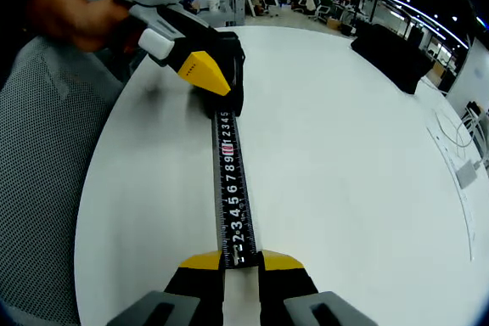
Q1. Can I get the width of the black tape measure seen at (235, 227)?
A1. Around 2.2 centimeters across.

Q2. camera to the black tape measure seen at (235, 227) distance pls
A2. 12.2 centimeters or so.

